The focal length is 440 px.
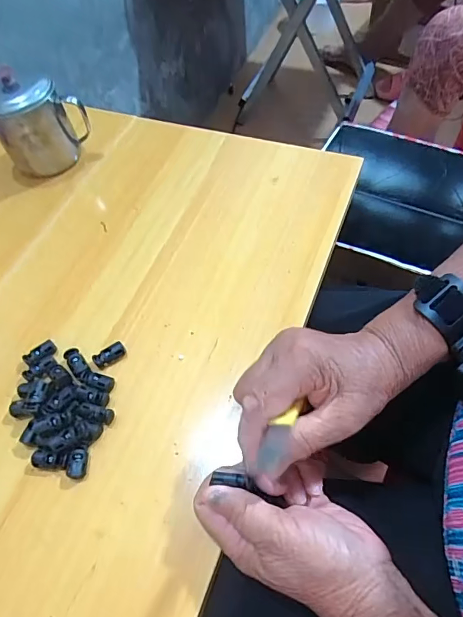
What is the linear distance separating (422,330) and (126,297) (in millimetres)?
270

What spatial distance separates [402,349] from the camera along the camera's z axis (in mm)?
287

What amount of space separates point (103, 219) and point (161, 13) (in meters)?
0.753

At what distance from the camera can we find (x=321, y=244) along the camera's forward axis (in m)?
0.433

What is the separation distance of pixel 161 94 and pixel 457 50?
0.648 m

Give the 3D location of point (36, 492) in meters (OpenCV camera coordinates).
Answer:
(-0.143, 0.138, 0.337)

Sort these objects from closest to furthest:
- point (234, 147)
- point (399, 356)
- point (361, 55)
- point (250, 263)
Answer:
point (399, 356)
point (250, 263)
point (234, 147)
point (361, 55)

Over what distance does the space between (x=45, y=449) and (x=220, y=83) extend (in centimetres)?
124.0

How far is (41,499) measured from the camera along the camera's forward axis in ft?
1.096

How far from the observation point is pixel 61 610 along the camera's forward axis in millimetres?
295

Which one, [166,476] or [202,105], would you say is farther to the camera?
[202,105]

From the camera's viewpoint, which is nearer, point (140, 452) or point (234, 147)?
point (140, 452)

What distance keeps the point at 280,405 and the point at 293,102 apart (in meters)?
1.255

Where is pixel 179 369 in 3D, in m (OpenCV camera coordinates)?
(-0.043, 0.053, 0.381)

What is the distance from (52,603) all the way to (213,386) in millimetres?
181

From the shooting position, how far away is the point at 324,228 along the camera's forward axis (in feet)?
1.454

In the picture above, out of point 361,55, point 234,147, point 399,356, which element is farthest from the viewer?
point 361,55

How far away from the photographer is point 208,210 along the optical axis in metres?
0.472

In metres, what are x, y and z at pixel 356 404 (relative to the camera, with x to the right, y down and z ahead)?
(0.080, 0.060, 0.267)

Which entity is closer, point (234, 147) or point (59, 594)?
point (59, 594)

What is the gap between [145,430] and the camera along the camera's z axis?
1.165 ft

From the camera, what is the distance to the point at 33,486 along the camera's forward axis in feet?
1.116

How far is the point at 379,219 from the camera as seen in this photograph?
3.168 feet
